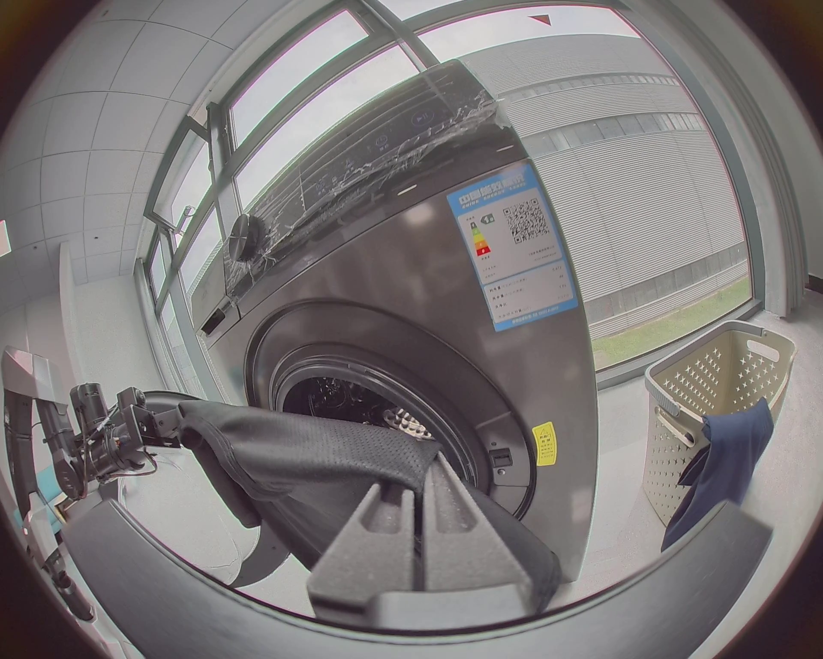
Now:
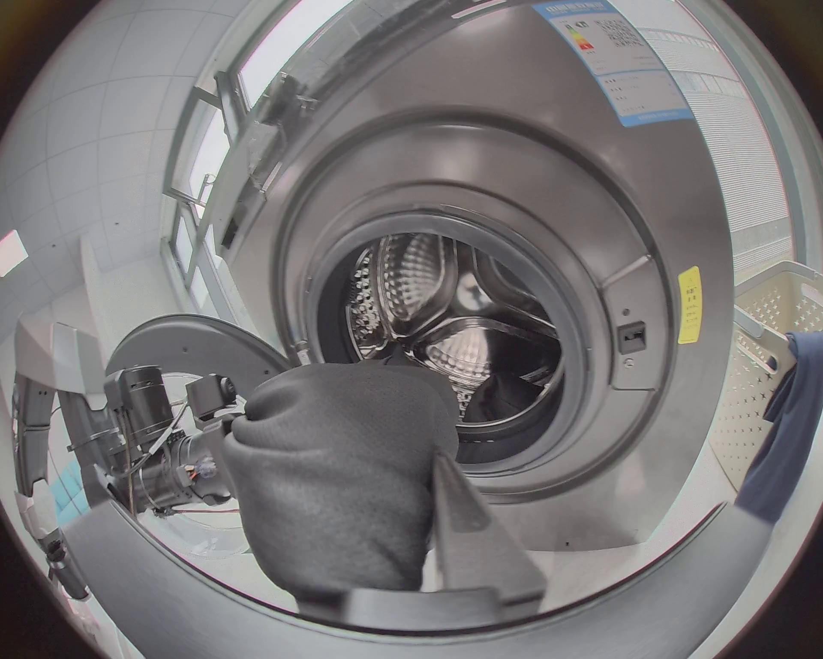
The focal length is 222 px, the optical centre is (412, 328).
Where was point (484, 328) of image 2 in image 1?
hidden
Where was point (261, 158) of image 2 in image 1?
[235, 285]
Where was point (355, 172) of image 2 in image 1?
[308, 326]
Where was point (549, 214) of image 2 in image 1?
[437, 384]
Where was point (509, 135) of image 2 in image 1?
[410, 332]
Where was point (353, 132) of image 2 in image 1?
[305, 298]
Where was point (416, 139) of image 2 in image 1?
[348, 318]
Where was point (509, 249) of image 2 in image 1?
[409, 403]
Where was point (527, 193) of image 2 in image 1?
[422, 370]
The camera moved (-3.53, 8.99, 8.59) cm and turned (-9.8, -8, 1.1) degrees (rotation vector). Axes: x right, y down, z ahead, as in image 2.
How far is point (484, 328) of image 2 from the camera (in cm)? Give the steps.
Match in image 1: hidden, so can't triangulate
Depth by eye ≈ 47.7 cm
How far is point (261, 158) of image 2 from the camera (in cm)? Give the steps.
Match in image 1: (235, 285)
Lens distortion: too large to triangulate
Depth by eye ≈ 17.7 cm
